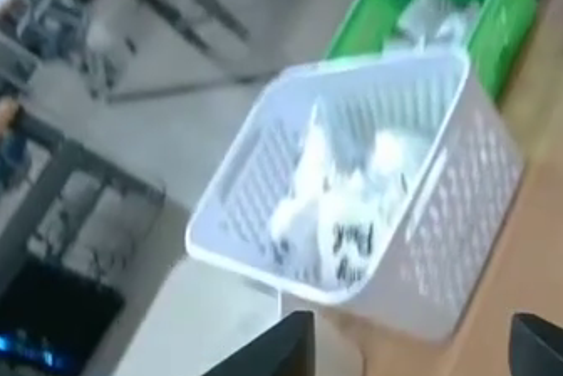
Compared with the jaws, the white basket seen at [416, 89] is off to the right.
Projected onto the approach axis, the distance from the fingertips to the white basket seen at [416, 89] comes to 24.3cm.
